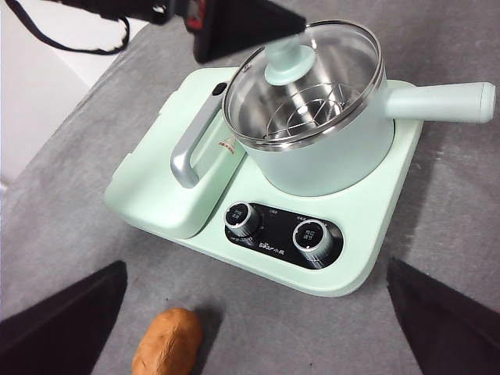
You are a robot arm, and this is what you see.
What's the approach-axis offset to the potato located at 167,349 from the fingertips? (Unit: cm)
~16.1 centimetres
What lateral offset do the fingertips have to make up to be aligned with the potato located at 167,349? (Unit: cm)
left: 8.7 centimetres
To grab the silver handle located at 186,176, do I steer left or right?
left
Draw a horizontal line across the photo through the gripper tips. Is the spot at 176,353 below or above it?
below
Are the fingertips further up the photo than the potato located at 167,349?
yes
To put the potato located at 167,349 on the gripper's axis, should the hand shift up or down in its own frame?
down
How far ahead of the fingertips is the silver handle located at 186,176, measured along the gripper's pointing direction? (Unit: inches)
~10.3 inches
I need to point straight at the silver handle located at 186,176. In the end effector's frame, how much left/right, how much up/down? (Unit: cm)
left: 7.7 centimetres, down: 5.8 centimetres
